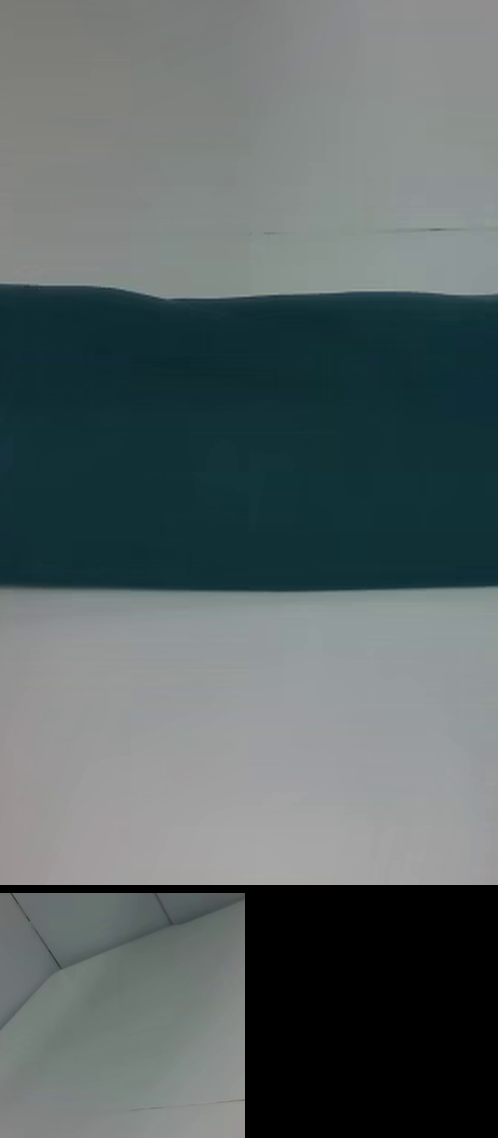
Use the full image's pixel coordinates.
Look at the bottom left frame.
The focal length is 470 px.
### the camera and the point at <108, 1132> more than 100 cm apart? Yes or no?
no

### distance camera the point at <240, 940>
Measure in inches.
~31.7 in

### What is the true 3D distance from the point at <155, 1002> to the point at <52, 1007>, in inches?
~13.9 in

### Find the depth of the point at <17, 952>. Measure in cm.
~123.0 cm

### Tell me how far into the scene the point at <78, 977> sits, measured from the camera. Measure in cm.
~114.2 cm

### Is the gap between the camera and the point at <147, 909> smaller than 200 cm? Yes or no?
yes

